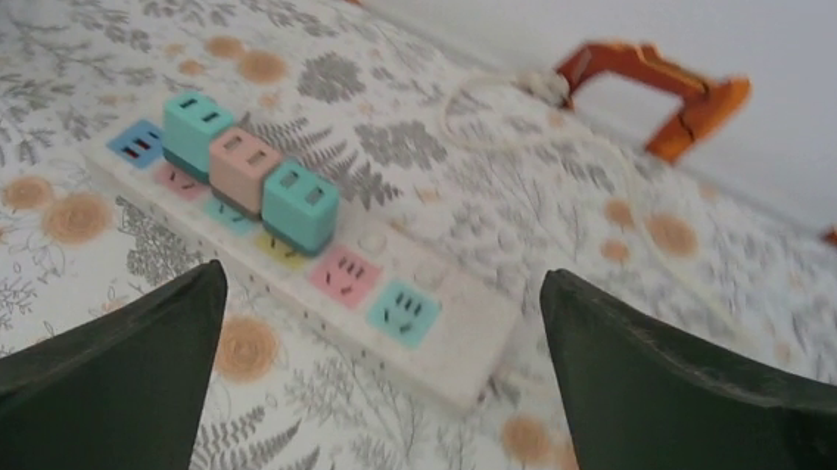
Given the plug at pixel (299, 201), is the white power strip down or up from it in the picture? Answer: down
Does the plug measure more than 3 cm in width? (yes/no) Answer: yes
